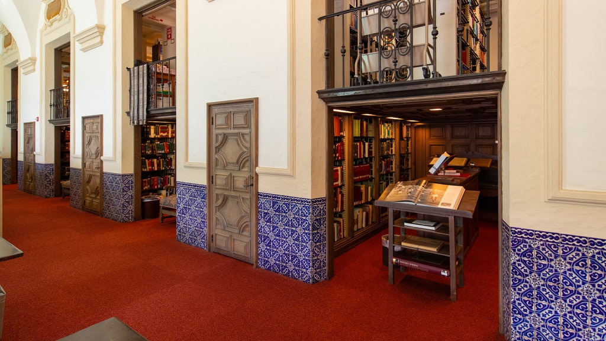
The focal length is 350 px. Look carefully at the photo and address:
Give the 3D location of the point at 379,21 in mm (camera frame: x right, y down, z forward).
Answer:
(759, -1491, 3451)

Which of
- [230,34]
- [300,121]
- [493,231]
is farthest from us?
[493,231]

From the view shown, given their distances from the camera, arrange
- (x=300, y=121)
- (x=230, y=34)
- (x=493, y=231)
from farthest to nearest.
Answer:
(x=493, y=231) → (x=230, y=34) → (x=300, y=121)

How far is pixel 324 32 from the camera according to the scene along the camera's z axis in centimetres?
390

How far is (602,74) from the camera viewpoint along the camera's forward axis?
7.50ft

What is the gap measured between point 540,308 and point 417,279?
5.06 feet

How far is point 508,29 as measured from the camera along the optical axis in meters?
2.61

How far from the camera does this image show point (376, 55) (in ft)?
12.2

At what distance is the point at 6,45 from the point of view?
12.0 m

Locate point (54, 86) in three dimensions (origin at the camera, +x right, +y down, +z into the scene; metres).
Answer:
(-7.02, -2.37, 9.77)

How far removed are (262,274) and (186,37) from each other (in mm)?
3648

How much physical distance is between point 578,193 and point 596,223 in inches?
8.8

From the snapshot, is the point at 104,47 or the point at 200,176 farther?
the point at 104,47

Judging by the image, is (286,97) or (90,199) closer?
(286,97)

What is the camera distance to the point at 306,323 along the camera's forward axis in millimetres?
3035

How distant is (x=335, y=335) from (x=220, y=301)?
1272mm

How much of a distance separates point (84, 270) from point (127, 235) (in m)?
1.69

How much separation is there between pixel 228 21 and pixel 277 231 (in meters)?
2.82

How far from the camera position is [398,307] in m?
3.32

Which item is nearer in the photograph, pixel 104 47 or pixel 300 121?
pixel 300 121

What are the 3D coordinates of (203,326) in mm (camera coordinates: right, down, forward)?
(-866, 1354, 3002)

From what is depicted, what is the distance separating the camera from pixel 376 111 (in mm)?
4992

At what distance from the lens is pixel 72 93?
816cm
